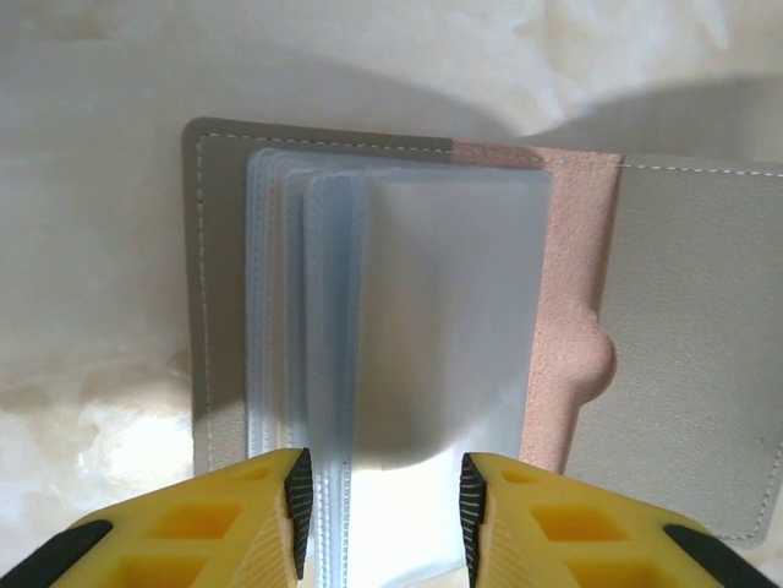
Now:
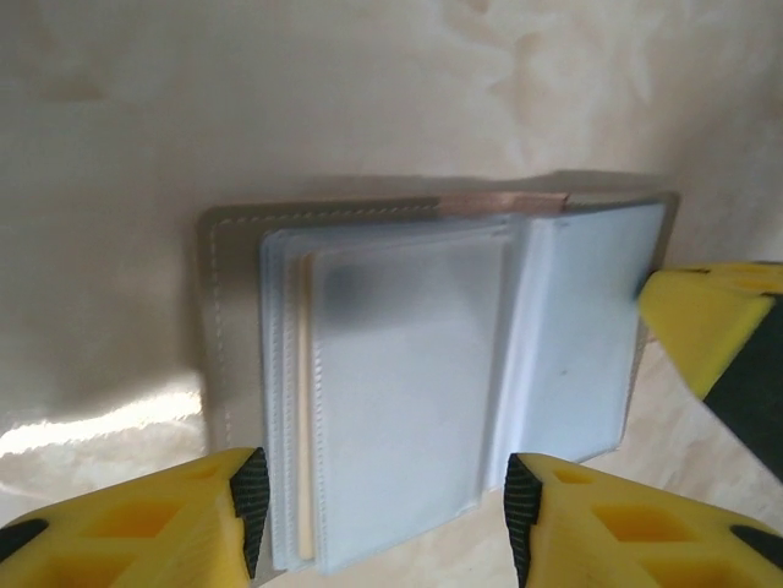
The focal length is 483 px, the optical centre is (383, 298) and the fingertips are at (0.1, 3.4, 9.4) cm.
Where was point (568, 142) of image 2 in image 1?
[617, 91]
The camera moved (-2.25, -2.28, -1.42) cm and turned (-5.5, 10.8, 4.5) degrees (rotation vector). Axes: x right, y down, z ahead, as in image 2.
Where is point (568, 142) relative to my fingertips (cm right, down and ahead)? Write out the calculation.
In image 1: (617, 91)
Lens distortion: small
With the camera's turn undone = (617, 91) rotated by (5.5, -10.8, -4.5) degrees = (503, 36)
Disparity in y = 36 - 142 = -106 px
Pixels from centre = 36 - 298 = -262 px
Depth = (focal length × move down - pixels from centre × move ahead) / disparity = (483 × (-2.28) - (-262) × (-1.42)) / (-106) = (-1101.24 - 372.04) / (-106) = -1473.28 / (-106) = 13.9 cm
Right of the camera = (x - centre x) × depth / focal length = (568 - 383) × 13.9 / 483 = 5.3 cm
Down from the camera = (y - centre y) × depth / focal length = (142 - 298) × 13.9 / 483 = -4.5 cm
Offset = (right, down, depth) - fingertips = (5.3, -4.5, 13.9) - (0.1, 3.4, 9.4) = (5.2, -7.9, 4.5) cm
If I closed now, would that point be between the fingertips? no
